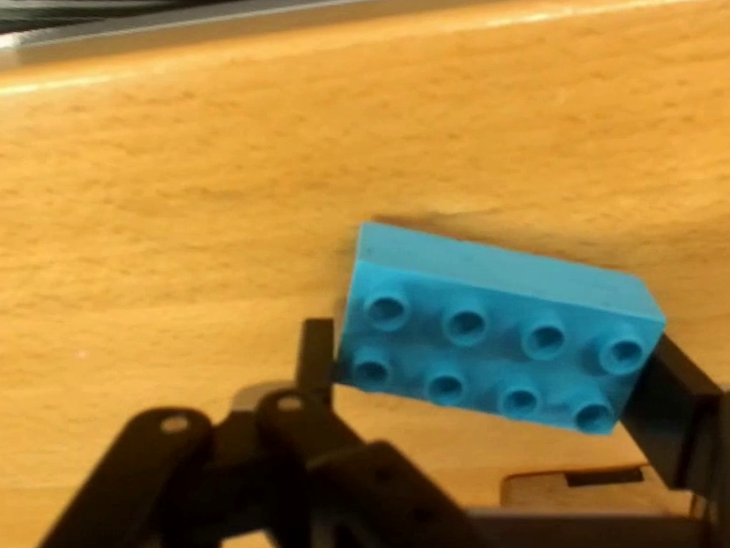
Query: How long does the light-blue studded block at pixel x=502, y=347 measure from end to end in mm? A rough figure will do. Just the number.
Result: 65
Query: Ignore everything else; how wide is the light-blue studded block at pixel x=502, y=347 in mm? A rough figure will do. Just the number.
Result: 36
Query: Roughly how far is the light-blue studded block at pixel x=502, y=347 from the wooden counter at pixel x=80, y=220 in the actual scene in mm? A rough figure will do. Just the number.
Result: 104
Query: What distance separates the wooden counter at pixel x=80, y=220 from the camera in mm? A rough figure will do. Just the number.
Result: 166
